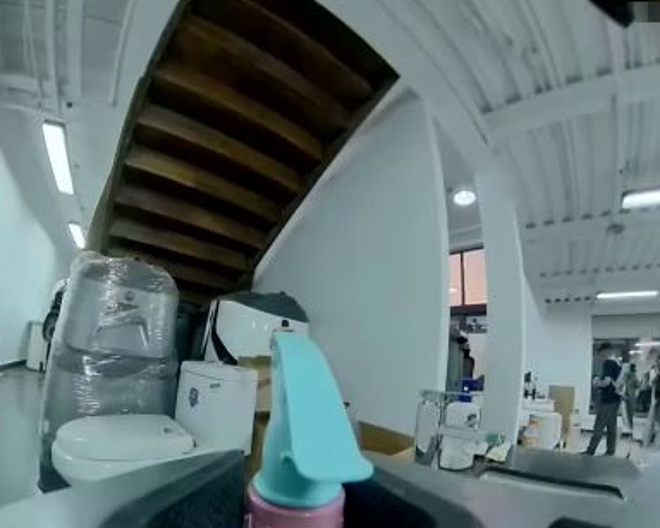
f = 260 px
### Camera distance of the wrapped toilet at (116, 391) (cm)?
73.2 cm.

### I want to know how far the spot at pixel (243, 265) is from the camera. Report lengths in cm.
221.7 cm.

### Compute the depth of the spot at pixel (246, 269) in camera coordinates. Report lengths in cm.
223.2 cm.

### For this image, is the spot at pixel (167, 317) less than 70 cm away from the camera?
No.

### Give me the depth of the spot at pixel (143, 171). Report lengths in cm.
140.2 cm.

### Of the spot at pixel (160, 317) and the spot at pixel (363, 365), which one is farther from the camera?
The spot at pixel (363, 365).

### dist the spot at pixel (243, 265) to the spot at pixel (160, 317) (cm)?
124.8 cm.

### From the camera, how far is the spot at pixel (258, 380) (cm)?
89.9 cm.

